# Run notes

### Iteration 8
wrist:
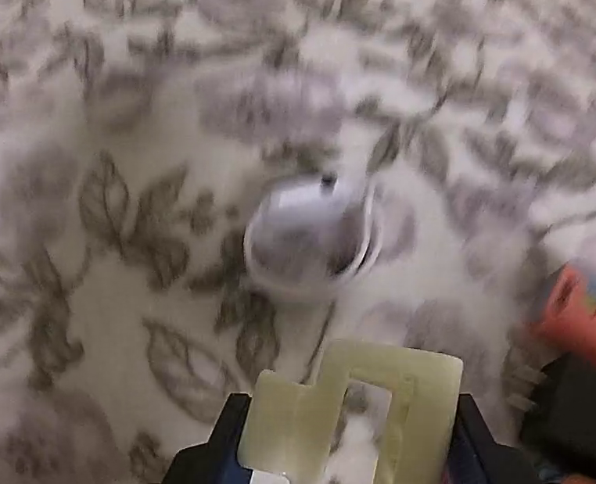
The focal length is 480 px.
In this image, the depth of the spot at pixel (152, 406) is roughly 18cm.
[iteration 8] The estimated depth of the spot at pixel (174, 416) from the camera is 18cm.

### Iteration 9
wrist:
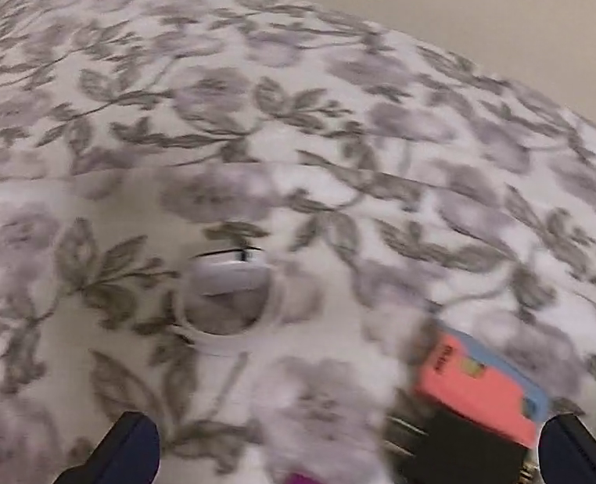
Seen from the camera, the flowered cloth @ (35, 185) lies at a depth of 29cm.
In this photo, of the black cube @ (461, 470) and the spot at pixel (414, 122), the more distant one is the spot at pixel (414, 122).

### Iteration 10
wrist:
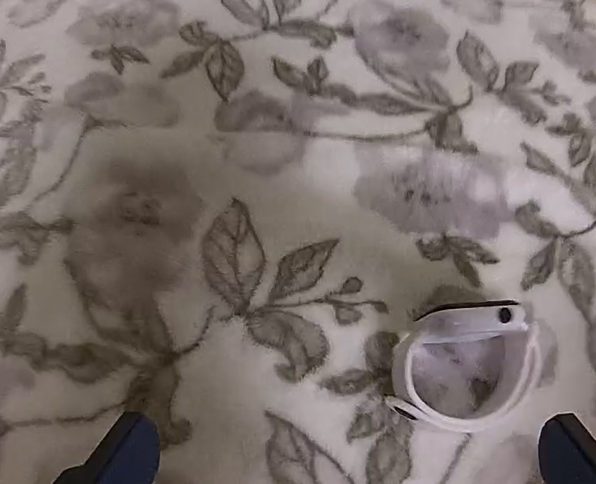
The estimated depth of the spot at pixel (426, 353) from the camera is 18cm.

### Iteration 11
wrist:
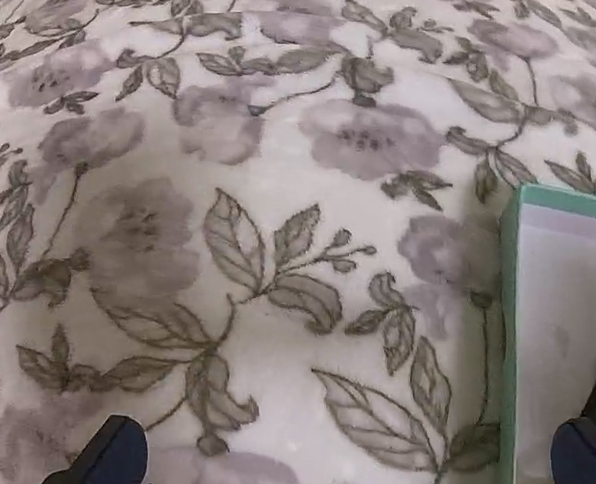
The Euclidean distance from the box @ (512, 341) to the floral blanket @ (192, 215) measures 16cm.
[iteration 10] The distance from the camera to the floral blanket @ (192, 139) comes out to 22cm.
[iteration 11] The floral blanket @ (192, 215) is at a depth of 23cm.
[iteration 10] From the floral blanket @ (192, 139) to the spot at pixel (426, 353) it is 14cm.
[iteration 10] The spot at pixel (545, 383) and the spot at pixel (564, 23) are 27cm apart.
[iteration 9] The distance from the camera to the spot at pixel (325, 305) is 26cm.
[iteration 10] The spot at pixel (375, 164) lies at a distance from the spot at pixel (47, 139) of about 16cm.
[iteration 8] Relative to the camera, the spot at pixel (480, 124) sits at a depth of 25cm.
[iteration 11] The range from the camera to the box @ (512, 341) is 17cm.
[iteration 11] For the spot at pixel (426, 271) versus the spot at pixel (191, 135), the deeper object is the spot at pixel (191, 135).
